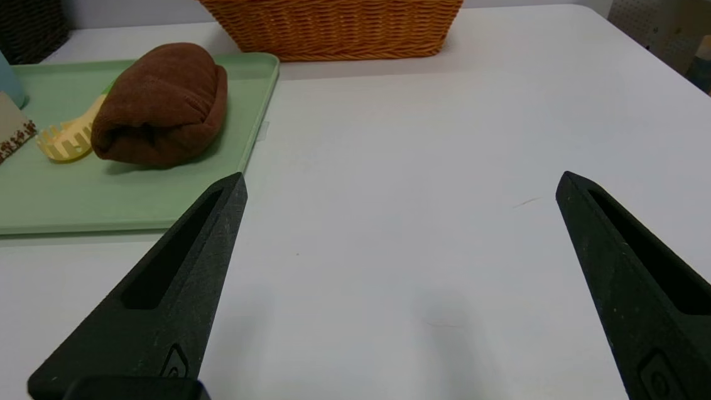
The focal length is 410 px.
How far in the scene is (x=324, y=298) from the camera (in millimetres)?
222

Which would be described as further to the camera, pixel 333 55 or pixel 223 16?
pixel 333 55

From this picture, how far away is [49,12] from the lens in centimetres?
52.9

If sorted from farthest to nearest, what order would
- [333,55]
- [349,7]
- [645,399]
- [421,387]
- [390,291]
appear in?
1. [333,55]
2. [349,7]
3. [390,291]
4. [421,387]
5. [645,399]

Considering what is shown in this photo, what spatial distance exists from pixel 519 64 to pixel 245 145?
0.966ft

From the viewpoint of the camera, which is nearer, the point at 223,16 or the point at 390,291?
the point at 390,291

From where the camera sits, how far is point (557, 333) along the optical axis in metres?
0.20

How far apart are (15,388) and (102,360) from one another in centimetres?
19.1

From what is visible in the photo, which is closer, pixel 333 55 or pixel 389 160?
pixel 389 160

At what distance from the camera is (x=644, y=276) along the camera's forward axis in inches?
3.05

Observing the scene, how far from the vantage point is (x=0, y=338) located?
216 millimetres

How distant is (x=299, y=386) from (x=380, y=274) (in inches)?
2.90

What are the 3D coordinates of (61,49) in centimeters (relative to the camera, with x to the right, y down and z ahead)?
(-38.9, -19.8, 54.4)

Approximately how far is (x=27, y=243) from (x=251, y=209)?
0.14 meters

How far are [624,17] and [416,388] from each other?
3.007 feet

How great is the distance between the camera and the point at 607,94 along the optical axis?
0.37 m

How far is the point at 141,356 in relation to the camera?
6.4cm

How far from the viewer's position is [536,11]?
54.8 cm

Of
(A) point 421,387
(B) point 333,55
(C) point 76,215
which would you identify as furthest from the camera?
(B) point 333,55

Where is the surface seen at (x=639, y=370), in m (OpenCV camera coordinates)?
(0.056, 0.033, 0.077)

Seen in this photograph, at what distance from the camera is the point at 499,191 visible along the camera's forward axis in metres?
0.28

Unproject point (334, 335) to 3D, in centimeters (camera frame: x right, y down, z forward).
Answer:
(-1.1, 6.8, 20.5)

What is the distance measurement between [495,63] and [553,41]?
0.322 ft
